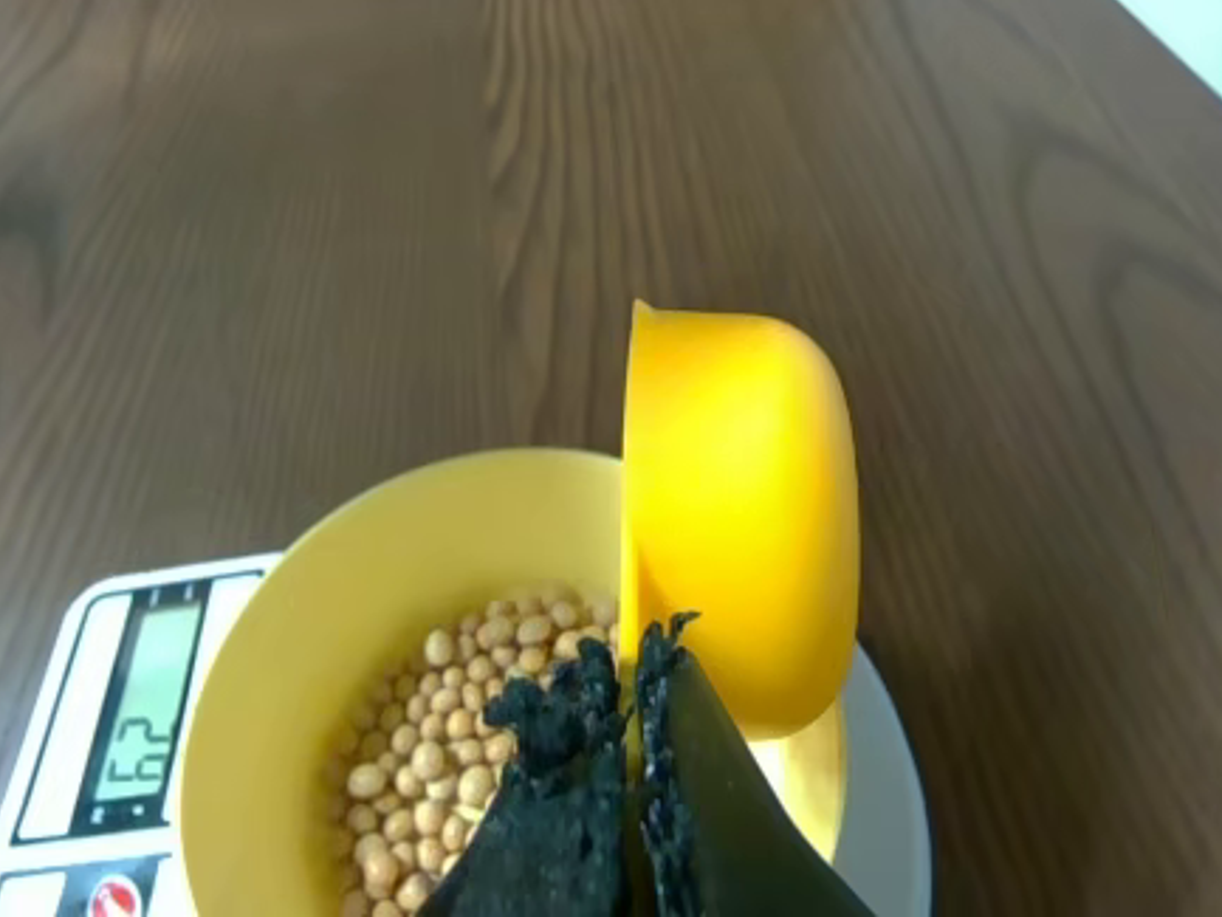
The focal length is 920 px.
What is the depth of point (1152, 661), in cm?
25.4
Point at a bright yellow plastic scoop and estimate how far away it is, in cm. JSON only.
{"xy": [737, 438], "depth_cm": 11.3}
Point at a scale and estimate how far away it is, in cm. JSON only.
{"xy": [80, 861], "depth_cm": 21.3}
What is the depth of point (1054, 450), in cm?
30.4
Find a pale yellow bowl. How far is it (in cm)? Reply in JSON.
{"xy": [492, 523], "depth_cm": 21.3}
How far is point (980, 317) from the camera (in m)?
0.345
